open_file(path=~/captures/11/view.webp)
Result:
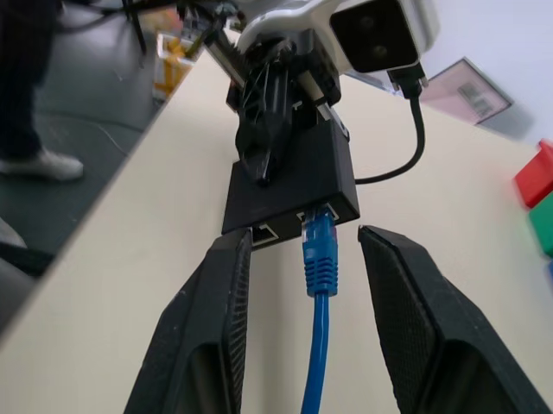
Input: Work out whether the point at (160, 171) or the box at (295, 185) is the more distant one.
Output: the point at (160, 171)
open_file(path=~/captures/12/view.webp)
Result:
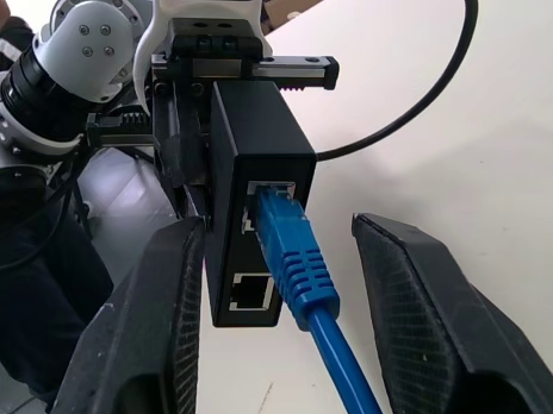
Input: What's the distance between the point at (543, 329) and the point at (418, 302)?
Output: about 0.162 meters
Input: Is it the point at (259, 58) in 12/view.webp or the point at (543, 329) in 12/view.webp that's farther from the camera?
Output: the point at (543, 329) in 12/view.webp
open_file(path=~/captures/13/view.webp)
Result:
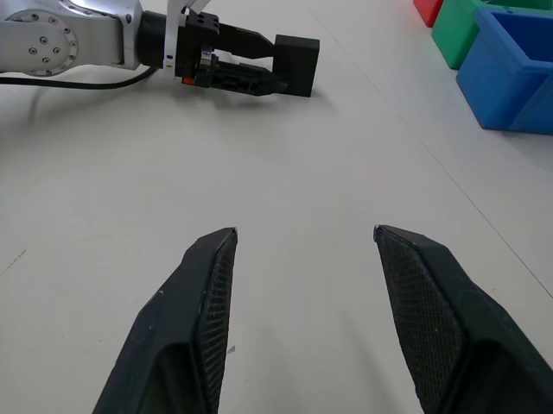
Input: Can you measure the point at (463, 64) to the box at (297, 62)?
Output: about 0.218 meters
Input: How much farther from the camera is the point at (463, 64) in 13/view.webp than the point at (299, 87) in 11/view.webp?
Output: 0.233 meters
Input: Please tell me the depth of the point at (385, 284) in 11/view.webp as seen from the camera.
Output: about 0.081 meters
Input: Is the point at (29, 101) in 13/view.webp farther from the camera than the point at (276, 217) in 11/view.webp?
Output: yes
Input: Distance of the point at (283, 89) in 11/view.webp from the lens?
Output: about 0.159 meters
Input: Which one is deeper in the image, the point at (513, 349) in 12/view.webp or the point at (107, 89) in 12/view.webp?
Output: the point at (107, 89) in 12/view.webp
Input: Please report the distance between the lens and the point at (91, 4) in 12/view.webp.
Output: about 0.225 meters
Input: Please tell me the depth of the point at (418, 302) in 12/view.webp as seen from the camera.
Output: about 0.071 meters
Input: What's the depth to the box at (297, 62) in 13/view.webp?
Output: about 0.340 meters
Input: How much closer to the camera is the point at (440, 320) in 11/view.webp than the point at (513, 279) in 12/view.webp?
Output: 0.162 meters
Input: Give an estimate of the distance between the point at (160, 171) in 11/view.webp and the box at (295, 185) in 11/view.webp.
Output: about 0.184 meters
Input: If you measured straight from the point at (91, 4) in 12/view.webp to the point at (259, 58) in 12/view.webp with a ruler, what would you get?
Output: about 0.111 meters
